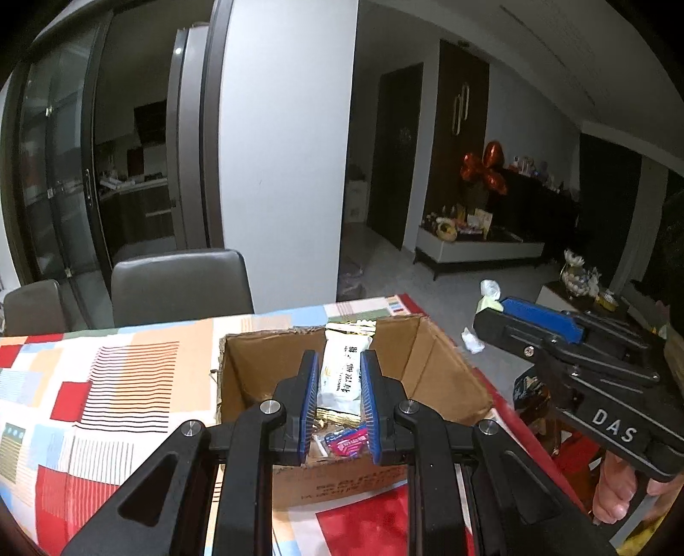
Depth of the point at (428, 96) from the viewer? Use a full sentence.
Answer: The estimated depth of the point at (428, 96) from the camera is 73.2 in.
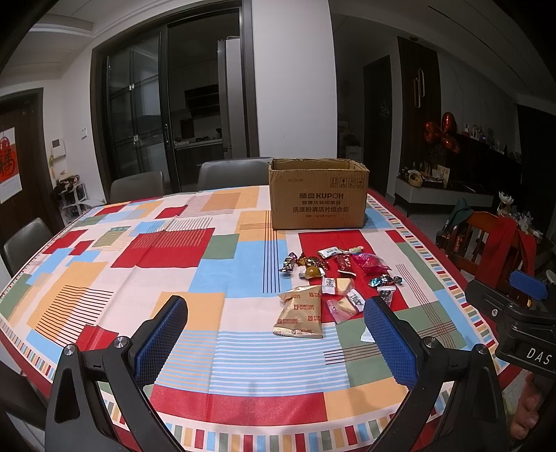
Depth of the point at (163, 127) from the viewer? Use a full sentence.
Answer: The estimated depth of the point at (163, 127) from the camera is 56.2 in.
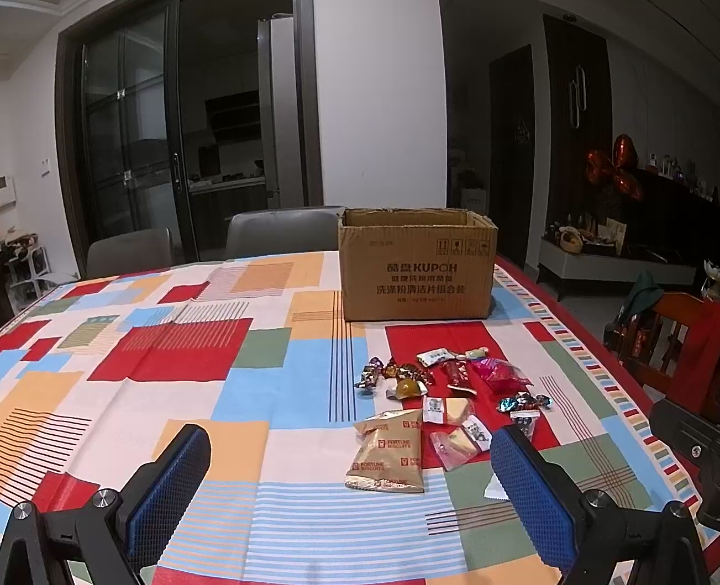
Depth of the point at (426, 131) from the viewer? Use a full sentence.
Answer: The estimated depth of the point at (426, 131) from the camera is 57.2 in.
